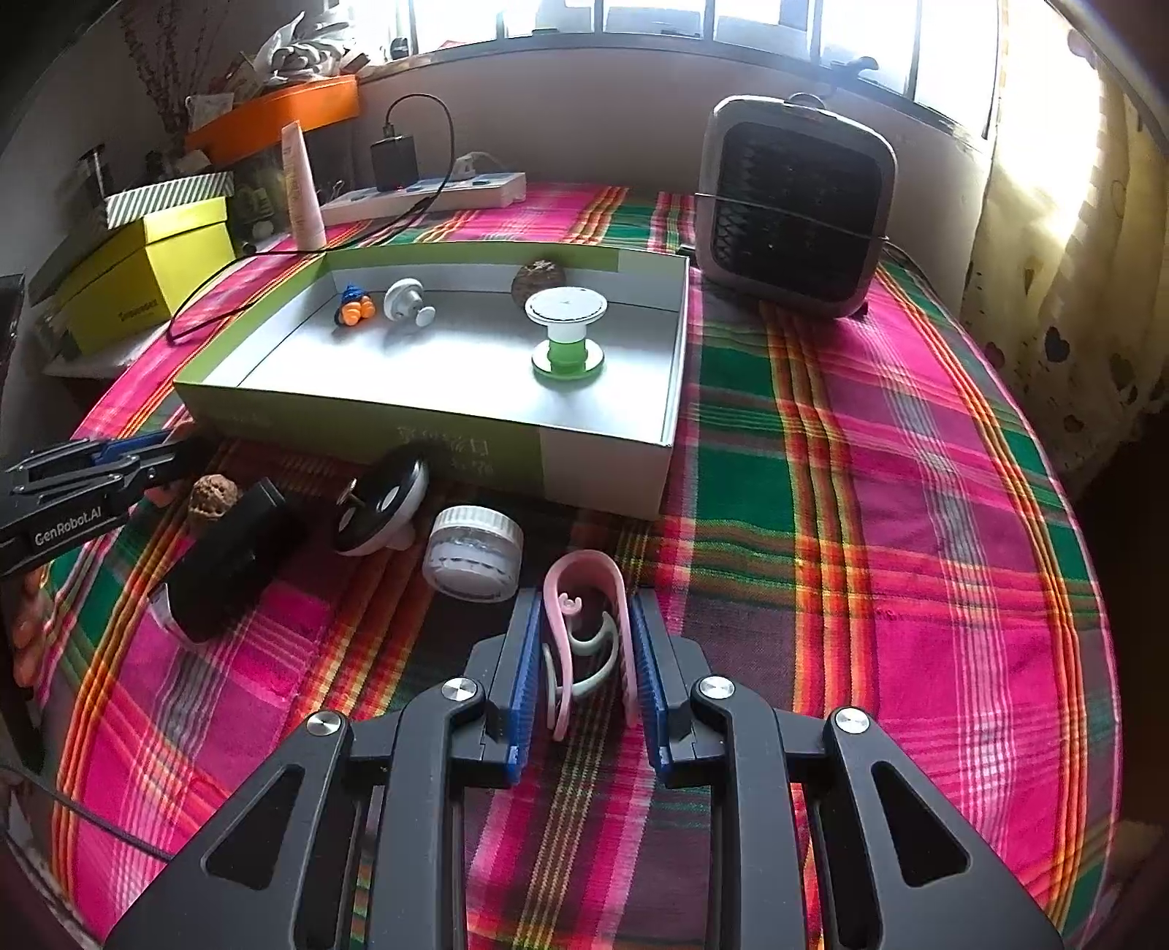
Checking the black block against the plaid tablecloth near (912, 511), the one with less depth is the black block.
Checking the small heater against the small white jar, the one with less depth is the small white jar.
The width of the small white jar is 0.03 m.
